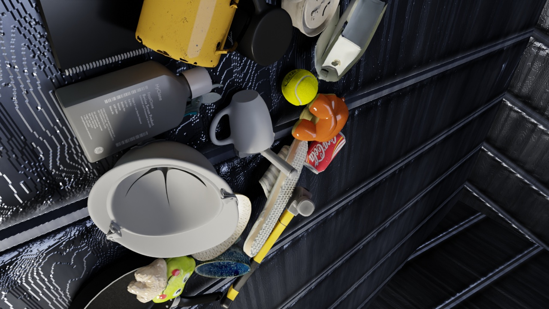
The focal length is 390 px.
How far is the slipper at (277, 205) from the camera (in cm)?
82.1
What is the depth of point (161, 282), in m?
0.632
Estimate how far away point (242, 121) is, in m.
0.621
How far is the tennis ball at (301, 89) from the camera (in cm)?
72.0
